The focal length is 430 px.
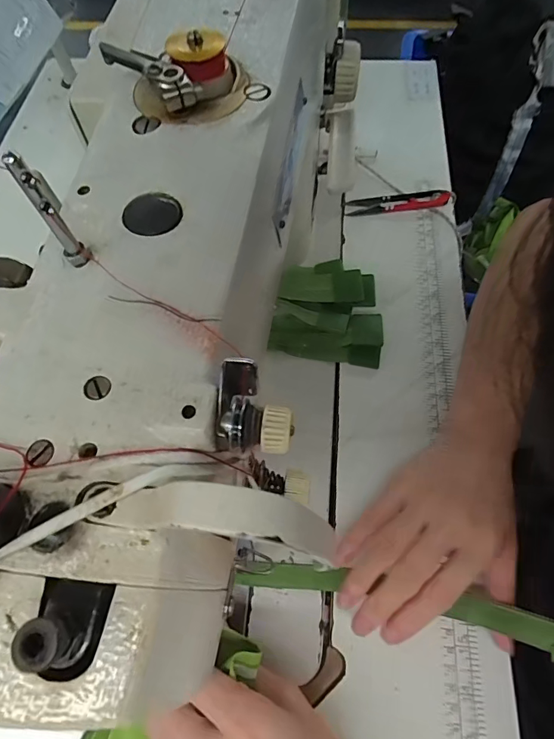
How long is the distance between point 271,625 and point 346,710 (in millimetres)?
65

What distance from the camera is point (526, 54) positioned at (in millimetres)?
623

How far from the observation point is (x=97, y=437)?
0.381 feet

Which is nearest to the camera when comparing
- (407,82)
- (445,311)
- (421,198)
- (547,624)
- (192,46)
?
(192,46)

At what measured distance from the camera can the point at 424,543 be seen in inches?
10.20

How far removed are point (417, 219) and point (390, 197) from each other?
0.037 metres

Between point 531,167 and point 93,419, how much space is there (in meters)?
0.748

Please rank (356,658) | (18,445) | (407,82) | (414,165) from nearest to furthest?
(18,445), (356,658), (407,82), (414,165)

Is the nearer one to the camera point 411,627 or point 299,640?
point 411,627

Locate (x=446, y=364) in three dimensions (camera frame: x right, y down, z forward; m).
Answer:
(0.145, -0.004, 0.363)

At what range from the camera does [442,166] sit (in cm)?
63.7

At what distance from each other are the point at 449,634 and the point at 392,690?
0.051m

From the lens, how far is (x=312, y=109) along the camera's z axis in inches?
15.05

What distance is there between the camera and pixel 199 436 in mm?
119

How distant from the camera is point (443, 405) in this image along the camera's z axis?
0.348 meters

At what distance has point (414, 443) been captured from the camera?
33.5 cm

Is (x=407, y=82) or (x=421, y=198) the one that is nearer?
(x=421, y=198)

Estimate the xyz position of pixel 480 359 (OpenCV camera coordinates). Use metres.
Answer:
(0.157, -0.008, 0.327)

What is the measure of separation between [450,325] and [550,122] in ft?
1.423

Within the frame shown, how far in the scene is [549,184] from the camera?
65.9 cm

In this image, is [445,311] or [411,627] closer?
[411,627]

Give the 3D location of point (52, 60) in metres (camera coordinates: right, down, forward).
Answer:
(-0.303, -0.416, 0.574)

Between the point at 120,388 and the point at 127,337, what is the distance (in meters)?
0.017
